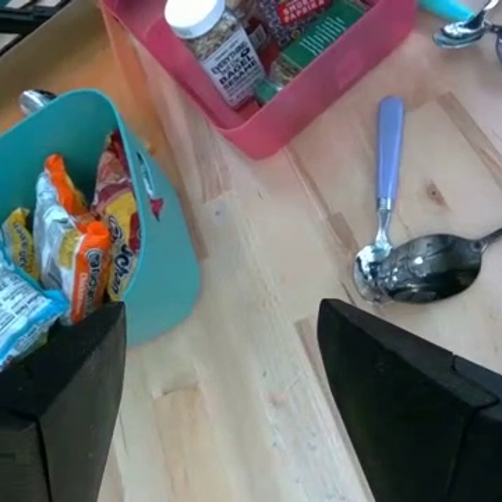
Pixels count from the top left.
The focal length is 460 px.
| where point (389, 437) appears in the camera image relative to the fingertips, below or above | below |
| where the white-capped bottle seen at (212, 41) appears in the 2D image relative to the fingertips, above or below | above |
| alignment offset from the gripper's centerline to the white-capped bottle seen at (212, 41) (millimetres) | right: 7, up: 82 |
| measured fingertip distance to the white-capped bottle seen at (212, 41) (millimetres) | 289 |
